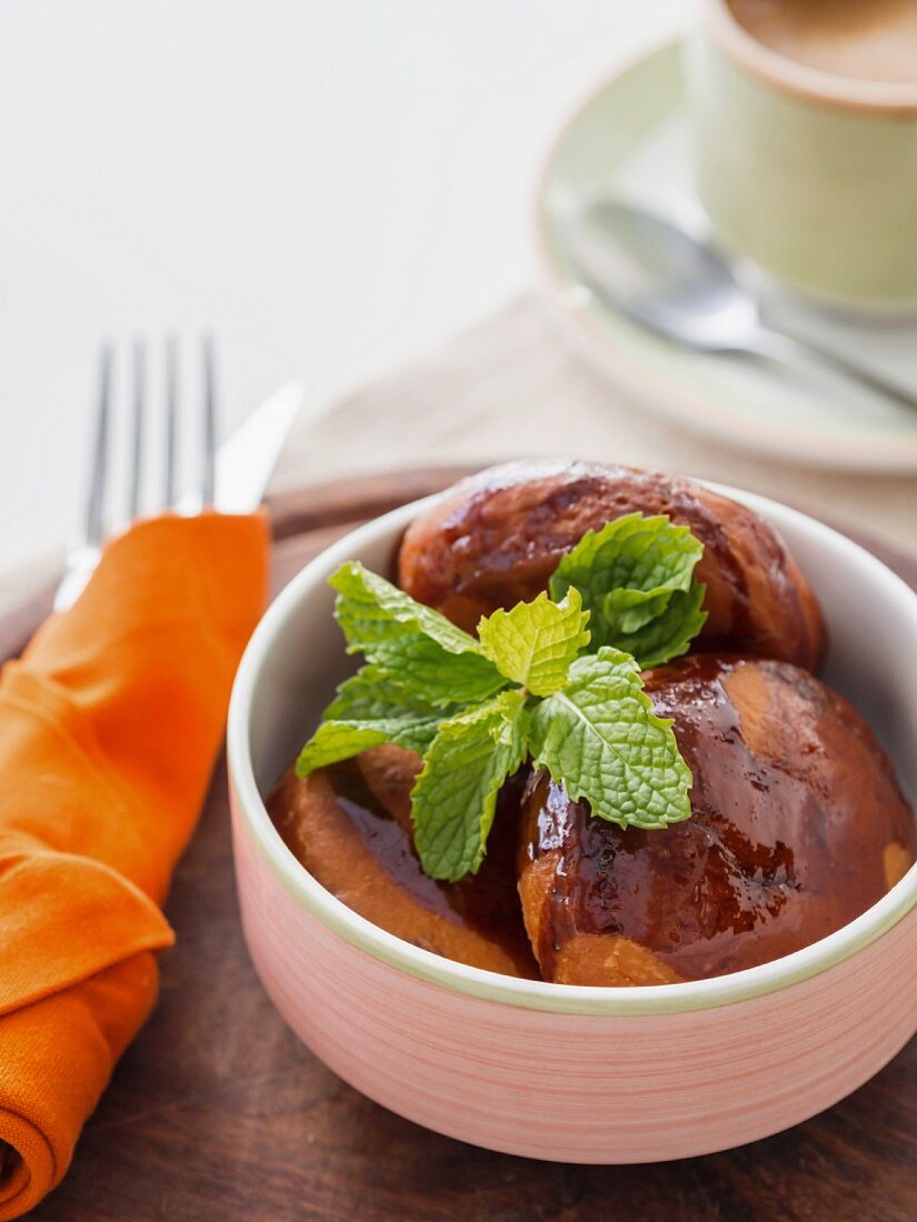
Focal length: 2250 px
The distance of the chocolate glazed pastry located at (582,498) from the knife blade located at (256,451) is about 11.7 centimeters.
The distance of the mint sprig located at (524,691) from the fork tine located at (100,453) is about 15.5 centimeters.
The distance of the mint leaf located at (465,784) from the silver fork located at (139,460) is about 15.6 centimeters.
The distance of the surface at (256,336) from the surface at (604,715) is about 28.7 centimeters.
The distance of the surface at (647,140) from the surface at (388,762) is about 25.9 centimeters.
